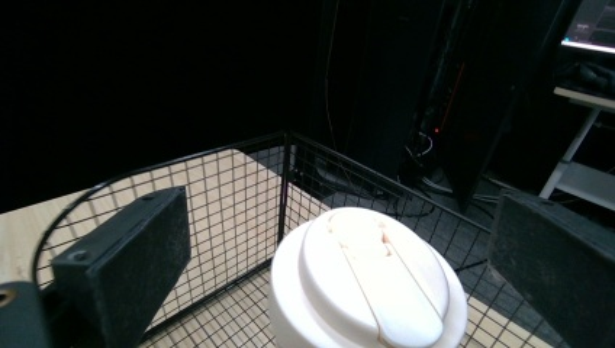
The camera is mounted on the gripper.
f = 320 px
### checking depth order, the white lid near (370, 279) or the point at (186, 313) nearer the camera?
white lid near (370, 279)

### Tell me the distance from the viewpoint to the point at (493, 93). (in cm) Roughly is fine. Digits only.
133

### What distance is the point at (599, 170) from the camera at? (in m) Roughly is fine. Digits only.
1.42

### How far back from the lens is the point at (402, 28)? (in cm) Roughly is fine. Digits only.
131

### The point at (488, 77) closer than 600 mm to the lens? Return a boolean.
false

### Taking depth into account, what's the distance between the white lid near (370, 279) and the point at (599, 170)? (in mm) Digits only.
1846

